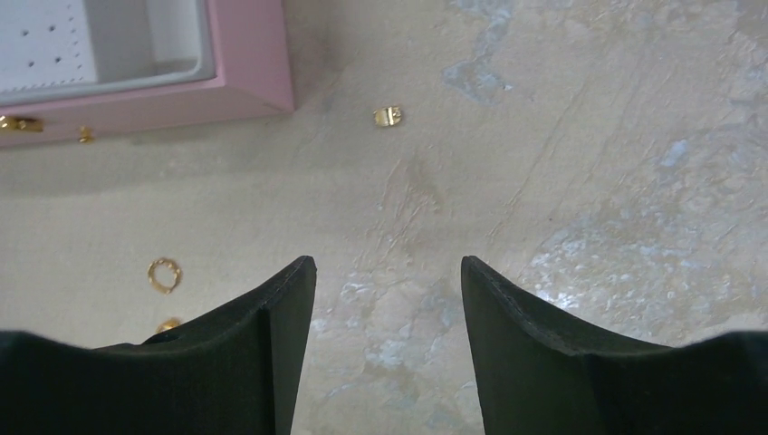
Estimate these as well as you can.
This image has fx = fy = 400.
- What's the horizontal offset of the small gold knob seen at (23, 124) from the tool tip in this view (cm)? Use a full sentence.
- Centering the tool tip on the small gold knob seen at (23, 124) calls for a sideways translation of 15.4 centimeters left.
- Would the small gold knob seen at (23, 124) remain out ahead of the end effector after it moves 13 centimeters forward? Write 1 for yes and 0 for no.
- 0
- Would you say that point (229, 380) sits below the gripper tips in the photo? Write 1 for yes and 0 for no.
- 1.
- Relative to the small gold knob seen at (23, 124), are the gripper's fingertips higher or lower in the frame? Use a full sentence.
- In the frame, the gripper's fingertips appear lower than the small gold knob seen at (23, 124).
